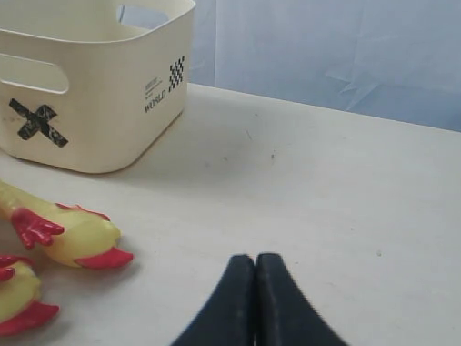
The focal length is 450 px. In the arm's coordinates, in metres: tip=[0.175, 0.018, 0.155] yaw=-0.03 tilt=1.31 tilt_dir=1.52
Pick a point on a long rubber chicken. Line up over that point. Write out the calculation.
Long rubber chicken: pixel (75, 236)
Where the gripper would land: below the picture
Error right in the picture ≈ -0.115 m
Error up in the picture ≈ 0.161 m
Picture right, in the arm's axes = (cos(yaw), sin(yaw)) = (cos(-0.03), sin(-0.03)) = (1.000, -0.030)
Picture up, in the arm's axes = (-sin(yaw), cos(yaw)) = (0.030, 1.000)
Move = error right * picture right + error up * picture up = -0.115 * (1.000, -0.030) + 0.161 * (0.030, 1.000) = (-0.110, 0.164) m
Goal = tip + move = (0.175, 0.018) + (-0.110, 0.164) = (0.065, 0.182) m
Length of the move = sqrt((-0.110)^2 + 0.164^2) = 0.197 m
Lined up already (within 0.02 m)? 0.197 >= 0.02, so no
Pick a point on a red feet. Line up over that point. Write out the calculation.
Red feet: pixel (33, 228)
Where the gripper would land: below the picture
Error right in the picture ≈ -0.137 m
Error up in the picture ≈ 0.147 m
Picture right, in the arm's axes = (cos(yaw), sin(yaw)) = (cos(-0.03), sin(-0.03)) = (1.000, -0.030)
Picture up, in the arm's axes = (-sin(yaw), cos(yaw)) = (0.030, 1.000)
Move = error right * picture right + error up * picture up = -0.137 * (1.000, -0.030) + 0.147 * (0.030, 1.000) = (-0.133, 0.151) m
Goal = tip + move = (0.175, 0.018) + (-0.133, 0.151) = (0.042, 0.169) m
Length of the move = sqrt((-0.133)^2 + 0.151^2) = 0.201 m
Lined up already (within 0.02 m)? 0.201 >= 0.02, so no
